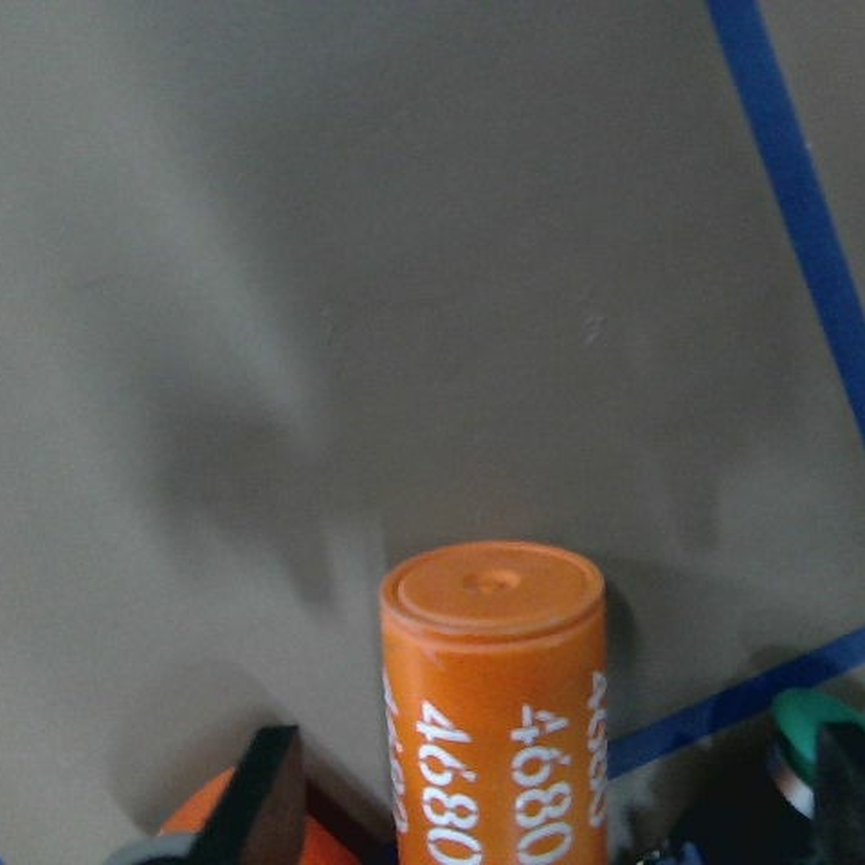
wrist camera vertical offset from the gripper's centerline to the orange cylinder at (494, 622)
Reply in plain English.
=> Shift 2.3 centimetres up to line up.
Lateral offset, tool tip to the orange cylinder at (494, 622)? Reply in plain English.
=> For the orange cylinder at (494, 622): 1.3 centimetres left.
